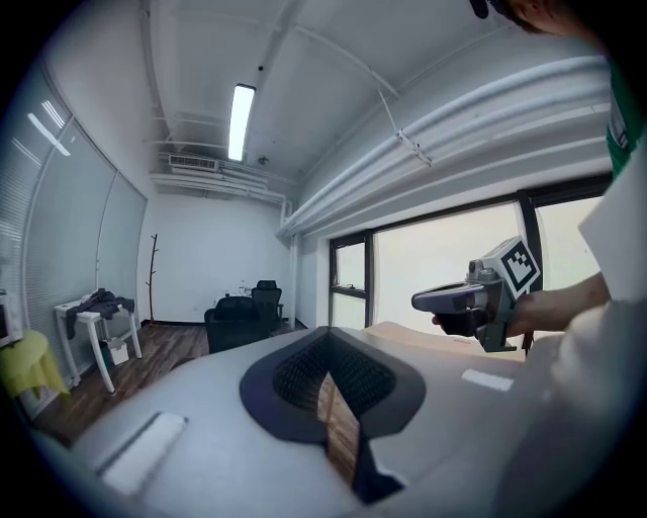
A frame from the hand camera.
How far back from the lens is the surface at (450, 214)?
1.16 m
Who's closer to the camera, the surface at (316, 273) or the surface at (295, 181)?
the surface at (316, 273)
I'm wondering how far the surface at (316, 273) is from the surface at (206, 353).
2.09 m
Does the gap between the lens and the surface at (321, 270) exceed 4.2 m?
no
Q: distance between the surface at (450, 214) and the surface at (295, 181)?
2.92 m
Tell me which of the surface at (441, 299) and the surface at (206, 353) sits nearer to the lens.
the surface at (441, 299)
